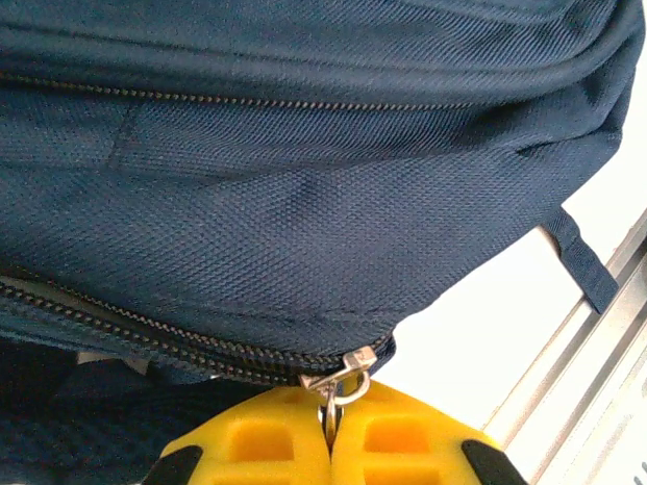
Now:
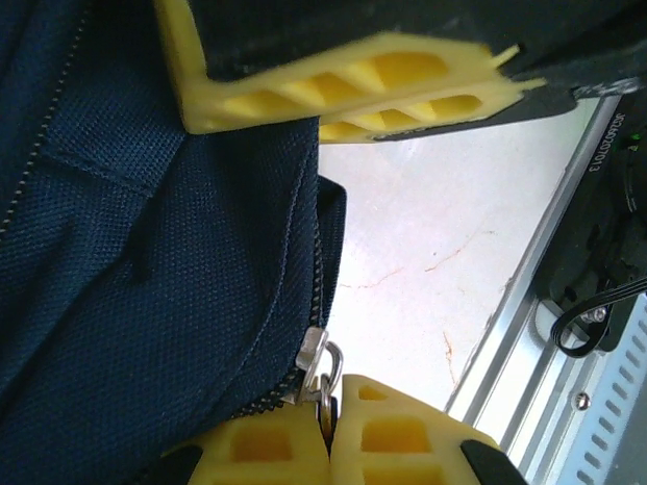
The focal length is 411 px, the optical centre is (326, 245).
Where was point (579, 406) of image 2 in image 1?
out of view
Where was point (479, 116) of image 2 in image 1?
out of view
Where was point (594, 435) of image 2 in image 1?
out of view
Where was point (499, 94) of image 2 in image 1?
out of view
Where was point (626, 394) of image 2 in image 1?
out of view
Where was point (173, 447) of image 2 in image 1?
on the gripper
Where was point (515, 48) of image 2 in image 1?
out of view
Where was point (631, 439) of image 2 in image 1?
out of view
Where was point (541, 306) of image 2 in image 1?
out of view
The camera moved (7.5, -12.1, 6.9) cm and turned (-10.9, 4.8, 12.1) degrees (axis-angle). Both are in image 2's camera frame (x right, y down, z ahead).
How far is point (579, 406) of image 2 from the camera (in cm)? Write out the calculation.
In image 1: out of view, so can't triangulate
Depth: about 22.4 cm
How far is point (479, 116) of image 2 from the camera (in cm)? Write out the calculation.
In image 1: out of view, so can't triangulate
Depth: about 6.8 cm
